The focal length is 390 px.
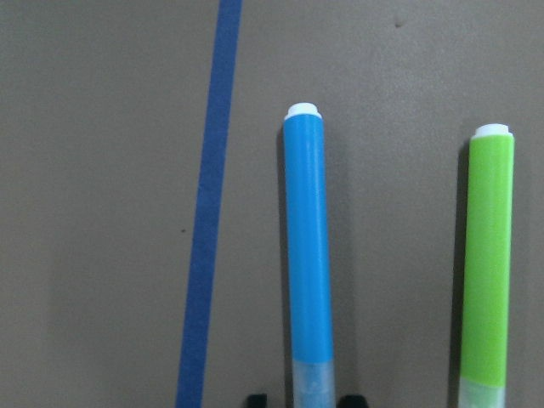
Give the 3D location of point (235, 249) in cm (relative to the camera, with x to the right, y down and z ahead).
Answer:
(-1.5, 1.9, 15.9)

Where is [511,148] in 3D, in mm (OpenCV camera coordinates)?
(92, -21, 151)

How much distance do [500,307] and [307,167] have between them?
8.7cm

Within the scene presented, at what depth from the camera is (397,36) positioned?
0.171 m

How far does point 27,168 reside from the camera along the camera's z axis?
16.4 cm

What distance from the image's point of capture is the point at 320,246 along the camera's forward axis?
145 millimetres

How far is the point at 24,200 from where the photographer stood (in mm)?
163

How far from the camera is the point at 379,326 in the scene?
154 millimetres

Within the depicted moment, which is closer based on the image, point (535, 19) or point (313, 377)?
point (313, 377)

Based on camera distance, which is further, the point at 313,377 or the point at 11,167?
the point at 11,167

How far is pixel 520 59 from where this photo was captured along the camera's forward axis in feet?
0.554

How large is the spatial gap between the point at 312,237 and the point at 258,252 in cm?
2.6

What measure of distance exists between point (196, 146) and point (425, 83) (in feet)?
0.332

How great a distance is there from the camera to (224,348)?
6.04 inches

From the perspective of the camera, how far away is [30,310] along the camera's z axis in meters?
0.157

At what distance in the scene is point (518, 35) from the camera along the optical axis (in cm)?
17.1

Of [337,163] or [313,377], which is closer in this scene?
[313,377]

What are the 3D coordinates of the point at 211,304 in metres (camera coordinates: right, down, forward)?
(-0.024, 0.041, 0.156)

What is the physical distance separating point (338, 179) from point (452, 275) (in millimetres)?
59

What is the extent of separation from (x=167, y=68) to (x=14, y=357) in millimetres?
133

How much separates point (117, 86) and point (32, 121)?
39 millimetres
